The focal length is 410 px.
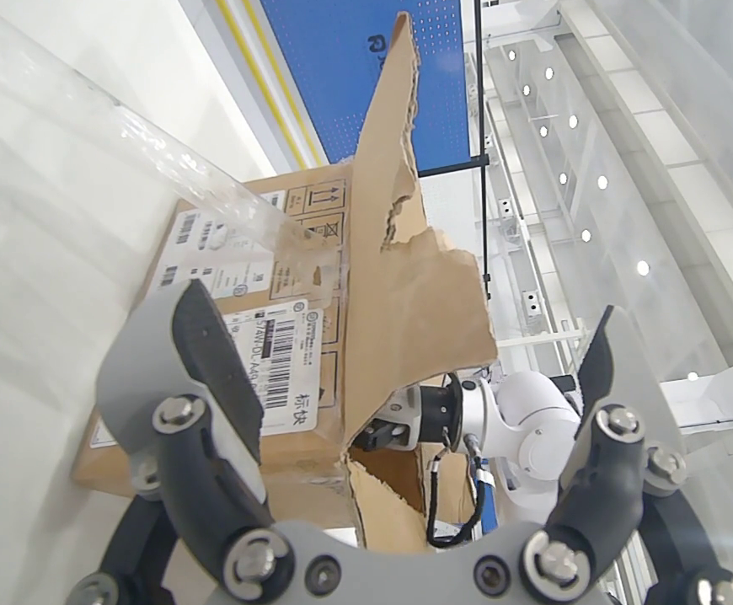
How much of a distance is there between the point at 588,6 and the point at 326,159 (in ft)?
23.954

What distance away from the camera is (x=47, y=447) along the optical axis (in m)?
0.231

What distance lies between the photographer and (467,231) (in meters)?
3.280

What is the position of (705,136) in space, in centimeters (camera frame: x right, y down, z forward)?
(463.6, -229.5, 487.0)

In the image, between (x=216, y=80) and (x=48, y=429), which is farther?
(x=216, y=80)

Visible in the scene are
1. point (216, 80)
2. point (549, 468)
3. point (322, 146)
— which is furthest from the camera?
point (322, 146)

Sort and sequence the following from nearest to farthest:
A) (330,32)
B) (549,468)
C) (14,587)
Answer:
1. (14,587)
2. (549,468)
3. (330,32)

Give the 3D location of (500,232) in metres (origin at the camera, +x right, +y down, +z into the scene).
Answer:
(2.390, -1.262, 6.994)

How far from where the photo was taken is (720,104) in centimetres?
459.6

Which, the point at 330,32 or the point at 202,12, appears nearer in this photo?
the point at 202,12

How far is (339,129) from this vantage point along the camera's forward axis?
2.434 meters

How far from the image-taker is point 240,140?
49.5 cm

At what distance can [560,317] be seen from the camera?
660.2cm

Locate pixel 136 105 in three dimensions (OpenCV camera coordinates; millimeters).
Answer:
(-187, -160, 335)

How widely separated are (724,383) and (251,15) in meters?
5.299

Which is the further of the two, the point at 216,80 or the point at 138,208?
the point at 216,80

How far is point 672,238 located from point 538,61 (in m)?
4.461

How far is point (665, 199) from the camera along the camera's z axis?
5.378 m

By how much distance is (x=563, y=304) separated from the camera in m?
6.594

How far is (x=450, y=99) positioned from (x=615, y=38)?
244.82 inches

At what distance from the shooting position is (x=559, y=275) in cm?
678.6

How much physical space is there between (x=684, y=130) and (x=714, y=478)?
4798mm

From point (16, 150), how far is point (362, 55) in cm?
220.4
